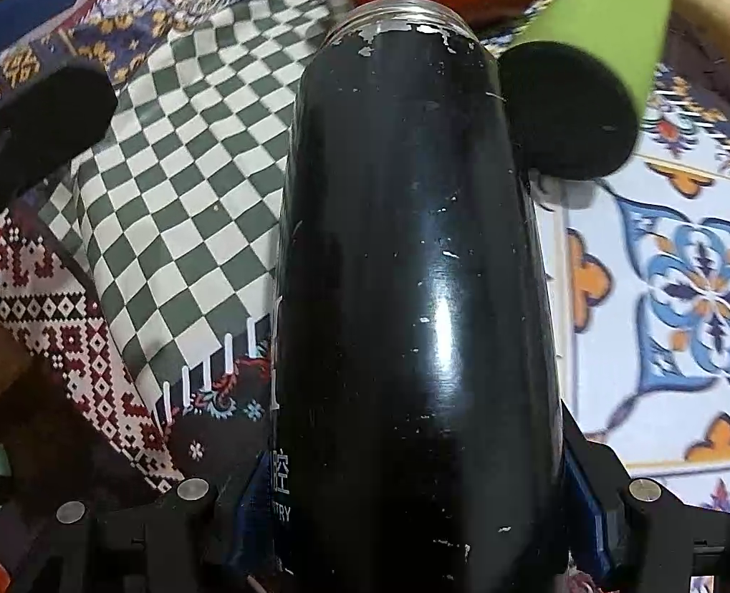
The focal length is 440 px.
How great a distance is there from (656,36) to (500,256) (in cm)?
17.5

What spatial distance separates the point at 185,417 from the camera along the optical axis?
0.146 m

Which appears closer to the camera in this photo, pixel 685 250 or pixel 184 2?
pixel 685 250

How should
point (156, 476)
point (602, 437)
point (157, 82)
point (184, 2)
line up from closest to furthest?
point (602, 437), point (157, 82), point (156, 476), point (184, 2)

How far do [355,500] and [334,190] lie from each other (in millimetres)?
59

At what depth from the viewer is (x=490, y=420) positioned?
0.070m

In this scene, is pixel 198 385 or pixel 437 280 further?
pixel 198 385

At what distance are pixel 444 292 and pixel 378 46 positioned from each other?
0.063 m

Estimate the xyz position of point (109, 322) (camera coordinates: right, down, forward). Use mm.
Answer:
(-111, 11, 169)

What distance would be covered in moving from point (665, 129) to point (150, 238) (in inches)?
10.32

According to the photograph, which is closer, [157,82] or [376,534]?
[376,534]

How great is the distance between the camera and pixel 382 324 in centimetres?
7.7

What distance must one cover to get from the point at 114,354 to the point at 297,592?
8.97 inches

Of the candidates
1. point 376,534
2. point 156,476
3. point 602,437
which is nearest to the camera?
point 376,534

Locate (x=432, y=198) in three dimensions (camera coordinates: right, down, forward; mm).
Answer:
(12, -19, 81)

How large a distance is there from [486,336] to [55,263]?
0.281 m

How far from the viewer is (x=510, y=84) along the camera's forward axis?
150 millimetres

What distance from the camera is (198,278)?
167 mm

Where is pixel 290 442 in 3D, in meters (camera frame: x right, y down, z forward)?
(-0.015, 0.028, 0.081)

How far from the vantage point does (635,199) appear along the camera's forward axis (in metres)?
0.170

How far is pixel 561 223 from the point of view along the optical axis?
16.7cm

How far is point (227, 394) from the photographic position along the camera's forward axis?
0.148 metres

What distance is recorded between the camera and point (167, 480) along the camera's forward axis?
24.1 cm
